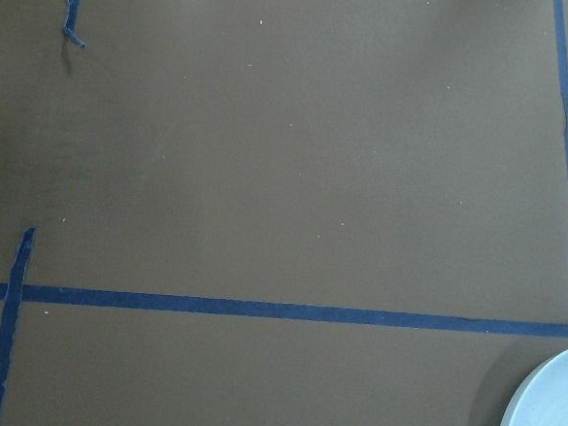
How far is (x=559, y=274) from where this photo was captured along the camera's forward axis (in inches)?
13.67

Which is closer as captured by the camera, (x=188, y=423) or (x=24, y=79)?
(x=188, y=423)

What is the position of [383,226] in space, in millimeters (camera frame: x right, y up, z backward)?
(71, -10, -326)

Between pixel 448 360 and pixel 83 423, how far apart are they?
239 millimetres

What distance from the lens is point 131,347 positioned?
278 millimetres

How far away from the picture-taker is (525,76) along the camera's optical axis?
1.238 ft

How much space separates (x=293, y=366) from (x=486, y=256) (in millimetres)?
166

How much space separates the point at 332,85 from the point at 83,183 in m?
0.189

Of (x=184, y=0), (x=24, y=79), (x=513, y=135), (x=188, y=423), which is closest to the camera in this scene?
(x=188, y=423)

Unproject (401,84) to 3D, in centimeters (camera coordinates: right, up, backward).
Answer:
(9.2, 10.0, -35.2)

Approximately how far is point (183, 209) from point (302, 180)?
8.5 cm

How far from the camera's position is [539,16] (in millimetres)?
393

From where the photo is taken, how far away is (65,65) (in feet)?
0.997

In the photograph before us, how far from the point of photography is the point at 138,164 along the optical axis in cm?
30.1

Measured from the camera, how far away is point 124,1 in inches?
12.64

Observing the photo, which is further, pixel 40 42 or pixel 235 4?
pixel 235 4

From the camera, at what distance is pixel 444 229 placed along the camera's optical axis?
1.100 feet

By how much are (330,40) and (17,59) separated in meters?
0.221

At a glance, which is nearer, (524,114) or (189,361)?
(189,361)

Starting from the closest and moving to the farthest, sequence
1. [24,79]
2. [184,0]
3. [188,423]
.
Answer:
1. [188,423]
2. [24,79]
3. [184,0]

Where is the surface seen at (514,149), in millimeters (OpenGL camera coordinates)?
(184, 50, -361)

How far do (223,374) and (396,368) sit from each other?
117 mm

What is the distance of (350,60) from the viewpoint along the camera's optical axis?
1.139ft
